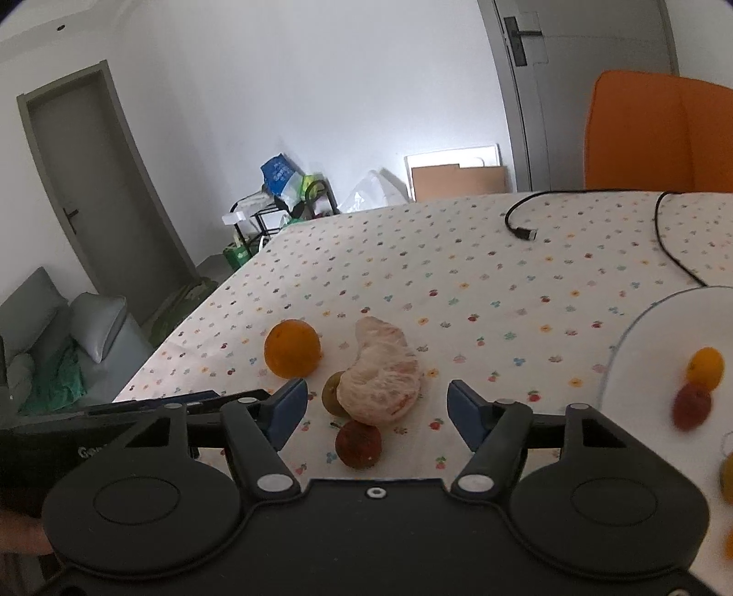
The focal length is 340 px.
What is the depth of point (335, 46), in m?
1.33
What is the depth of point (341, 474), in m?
0.17
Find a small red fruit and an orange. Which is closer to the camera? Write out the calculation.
Small red fruit: at (358, 444), depth ≈ 16.6 cm
Orange: at (292, 349), depth ≈ 22.8 cm
Comparison: 16.6 < 22.8
Answer: small red fruit
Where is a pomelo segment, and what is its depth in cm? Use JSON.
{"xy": [380, 374], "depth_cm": 19.1}
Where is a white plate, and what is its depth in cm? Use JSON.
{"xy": [651, 349], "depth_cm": 13.5}
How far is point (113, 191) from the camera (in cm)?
185.4
